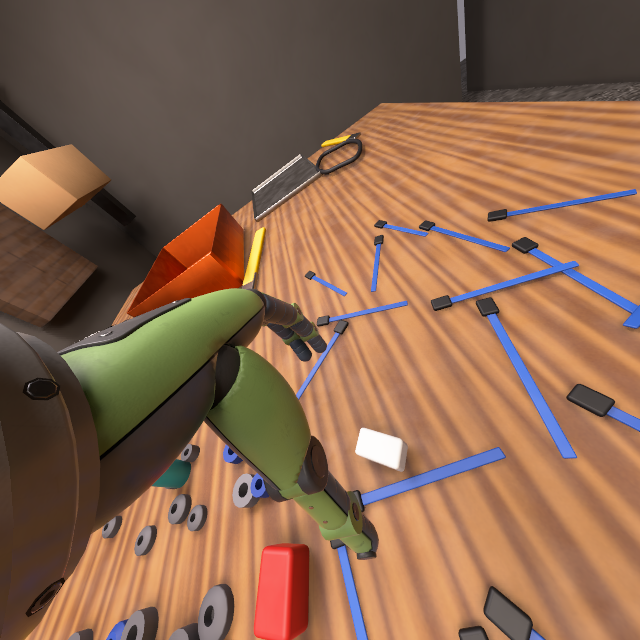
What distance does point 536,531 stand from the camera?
0.191 metres

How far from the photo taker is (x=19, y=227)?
4.210ft

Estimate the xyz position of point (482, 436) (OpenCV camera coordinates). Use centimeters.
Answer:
(16.8, 12.1, 24.1)

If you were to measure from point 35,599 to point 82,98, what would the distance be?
8.637 feet

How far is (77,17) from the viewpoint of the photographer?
1.343 meters

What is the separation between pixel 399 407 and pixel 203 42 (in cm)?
242.5

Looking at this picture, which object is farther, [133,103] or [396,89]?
[396,89]

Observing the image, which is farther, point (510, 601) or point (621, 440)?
point (621, 440)

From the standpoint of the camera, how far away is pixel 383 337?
0.365 metres

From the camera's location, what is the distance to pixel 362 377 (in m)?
0.344

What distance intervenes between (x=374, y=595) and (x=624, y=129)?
0.721 m

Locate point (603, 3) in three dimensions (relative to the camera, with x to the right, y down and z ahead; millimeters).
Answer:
(1645, -1837, 1347)

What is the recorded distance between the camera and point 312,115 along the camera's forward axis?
1.881 m

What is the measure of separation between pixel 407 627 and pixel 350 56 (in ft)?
8.784

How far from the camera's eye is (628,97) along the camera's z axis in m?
1.353

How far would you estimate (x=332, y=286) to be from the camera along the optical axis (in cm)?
49.3

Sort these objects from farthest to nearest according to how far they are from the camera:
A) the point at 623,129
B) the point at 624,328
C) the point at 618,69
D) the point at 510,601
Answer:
the point at 618,69 > the point at 623,129 > the point at 624,328 > the point at 510,601

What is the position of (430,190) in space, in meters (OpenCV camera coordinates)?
(0.249, -0.292, 0.523)

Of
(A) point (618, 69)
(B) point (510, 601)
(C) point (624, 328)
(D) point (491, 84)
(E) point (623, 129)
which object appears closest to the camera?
(B) point (510, 601)

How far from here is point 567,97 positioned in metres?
1.612

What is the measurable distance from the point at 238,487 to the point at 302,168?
123.4 centimetres

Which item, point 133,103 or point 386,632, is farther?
point 133,103

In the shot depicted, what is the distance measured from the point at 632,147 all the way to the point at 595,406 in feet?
1.373
